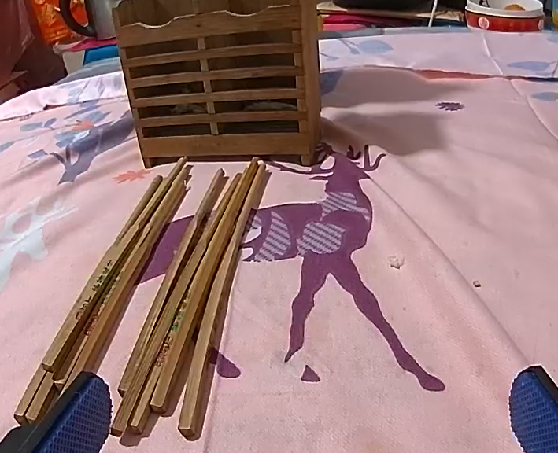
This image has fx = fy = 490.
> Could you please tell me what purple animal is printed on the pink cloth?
The purple animal printed on the cloth is a deer with antlers.
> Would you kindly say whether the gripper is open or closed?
It is open.
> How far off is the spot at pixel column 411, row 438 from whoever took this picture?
Looks like 6.3 inches.
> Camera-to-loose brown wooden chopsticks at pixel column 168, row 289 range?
That's 9.8 inches.
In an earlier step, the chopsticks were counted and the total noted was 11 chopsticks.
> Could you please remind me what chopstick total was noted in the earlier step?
The total noted earlier was 11 chopsticks.
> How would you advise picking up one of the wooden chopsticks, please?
Grip one chopstick gently around its middle and lift it slowly so that the ones beside it don't roll.
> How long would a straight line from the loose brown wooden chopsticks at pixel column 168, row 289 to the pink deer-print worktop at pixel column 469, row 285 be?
Best guess: 6.0 inches.
